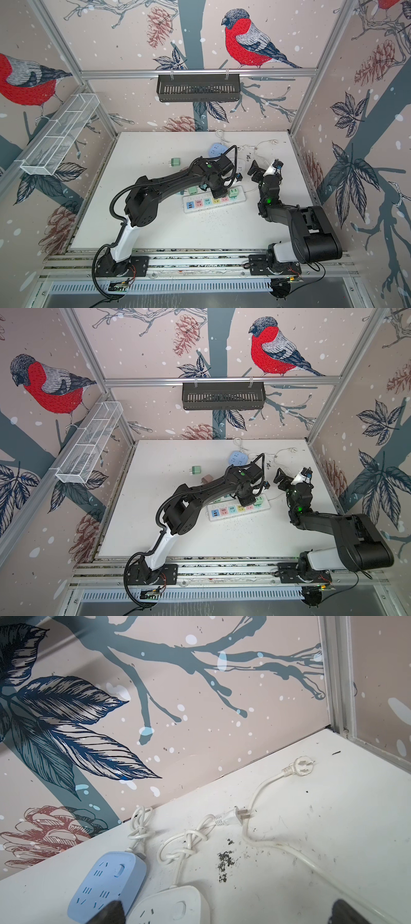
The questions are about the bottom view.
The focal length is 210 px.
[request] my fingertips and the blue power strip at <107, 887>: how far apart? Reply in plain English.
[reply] Approximately 27.5 centimetres.
